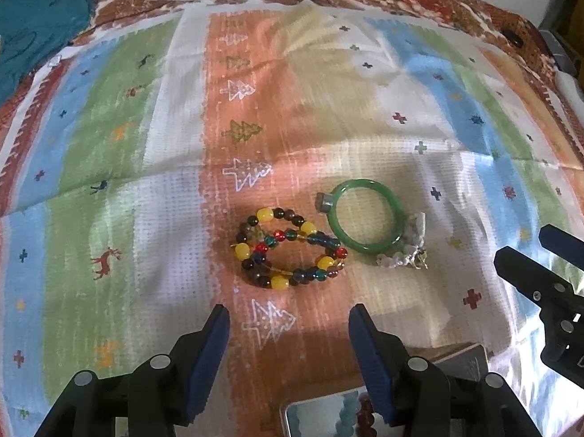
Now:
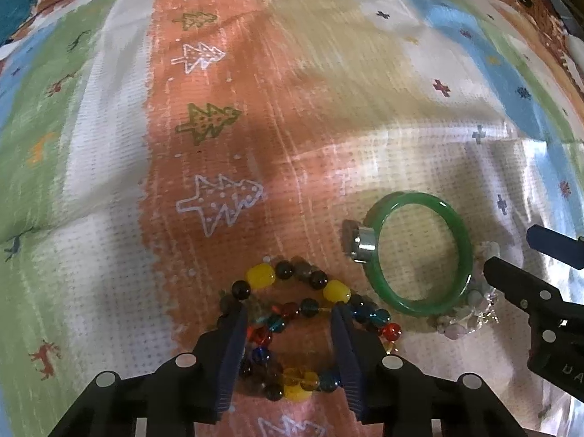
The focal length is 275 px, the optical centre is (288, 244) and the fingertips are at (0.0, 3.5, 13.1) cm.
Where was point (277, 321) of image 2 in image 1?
[272, 240]
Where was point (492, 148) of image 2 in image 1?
[431, 156]
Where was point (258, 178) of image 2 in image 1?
[269, 162]
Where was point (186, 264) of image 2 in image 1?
[222, 206]
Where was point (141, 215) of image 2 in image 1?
[201, 174]
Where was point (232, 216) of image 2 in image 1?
[253, 181]
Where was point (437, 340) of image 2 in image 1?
[377, 271]
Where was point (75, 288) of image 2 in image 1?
[146, 213]
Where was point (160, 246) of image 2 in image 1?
[208, 193]
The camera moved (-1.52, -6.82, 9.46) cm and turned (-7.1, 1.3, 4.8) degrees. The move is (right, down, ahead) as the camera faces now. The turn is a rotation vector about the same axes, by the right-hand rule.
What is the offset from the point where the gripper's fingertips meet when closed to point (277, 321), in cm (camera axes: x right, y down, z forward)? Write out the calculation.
Same point in image 1: (272, 240)
Lens distortion: small
Without the rotation = (272, 240) rotated by (7.1, -1.3, -4.8) degrees = (264, 207)
Disparity in y = 207 - 321 = -114 px
Pixels from centre = 207 - 244 = -37 px
Depth = (focal length × move down - pixels from centre × move ahead) / disparity = (275 × (-6.82) - (-37) × 9.46) / (-114) = (-1875.5 - (-350.02)) / (-114) = -1525.48 / (-114) = 13.4 cm
Right of the camera ≈ -0.5 cm
Down from the camera ≈ 3.9 cm
From the fingertips = (right, down, depth) - fingertips = (-0.5, 3.9, 13.4) - (0.0, 3.5, 13.1) = (-0.5, 0.4, 0.3) cm
Between the fingers? yes
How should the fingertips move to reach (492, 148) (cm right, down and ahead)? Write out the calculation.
Same point in image 1: (431, 156)
Lens distortion: too large to triangulate
Depth by eye ≈ 16.2 cm
Right of the camera ≈ 16.0 cm
Down from the camera ≈ -7.5 cm
From the fingertips = (right, down, depth) - fingertips = (16.0, -7.5, 16.2) - (0.0, 3.5, 13.1) = (16.0, -11.0, 3.1) cm
Between the fingers? no
